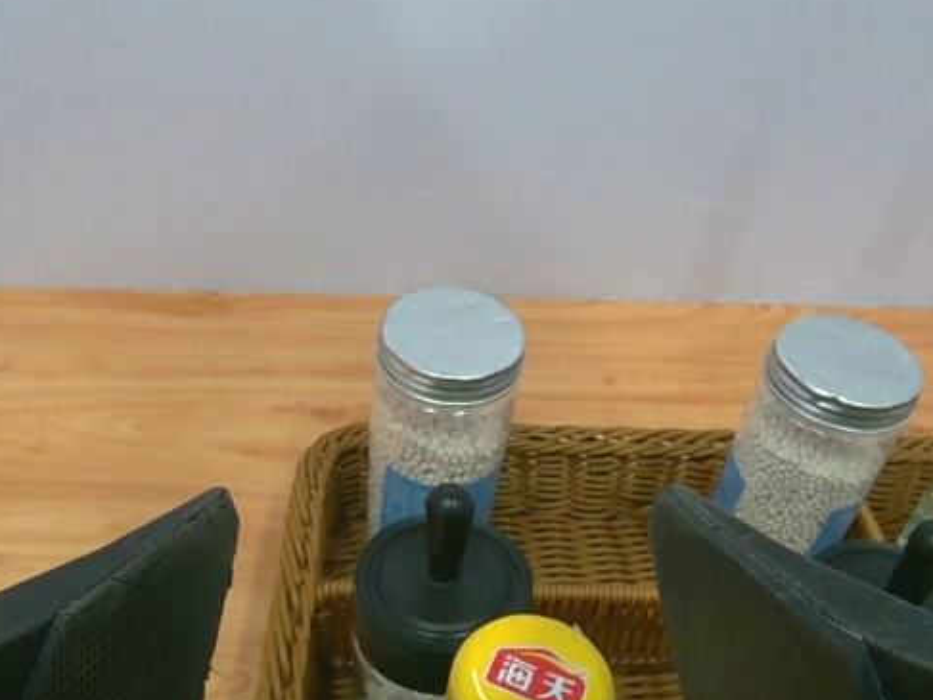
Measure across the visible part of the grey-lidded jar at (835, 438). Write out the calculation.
True size ≈ 5.7 cm
Opposite edges: (752, 397), (884, 463)
Apparent size = √((884 − 752)² + (463 − 397)²) = 148 px
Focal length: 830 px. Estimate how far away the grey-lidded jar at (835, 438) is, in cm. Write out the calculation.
Depth = focal length × true size ÷ apparent size = 830 × 5.7 ÷ 148 = 32.0 cm
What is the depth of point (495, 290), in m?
0.63
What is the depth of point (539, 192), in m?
0.58
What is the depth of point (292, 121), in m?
0.54
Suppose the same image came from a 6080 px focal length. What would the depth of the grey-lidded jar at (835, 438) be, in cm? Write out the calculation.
Depth = focal length × true size ÷ apparent size = 6080 × 5.7 ÷ 148 = 234.2 cm
